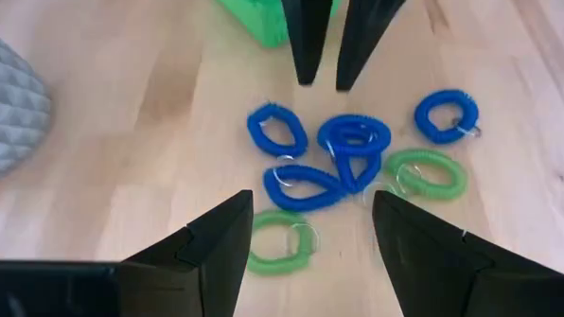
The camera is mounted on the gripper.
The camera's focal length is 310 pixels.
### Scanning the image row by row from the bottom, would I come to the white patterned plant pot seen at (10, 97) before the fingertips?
no

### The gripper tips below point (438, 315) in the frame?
no

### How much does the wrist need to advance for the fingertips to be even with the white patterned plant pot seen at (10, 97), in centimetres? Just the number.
13.8

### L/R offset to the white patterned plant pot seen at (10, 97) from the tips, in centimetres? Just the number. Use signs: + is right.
-21.9

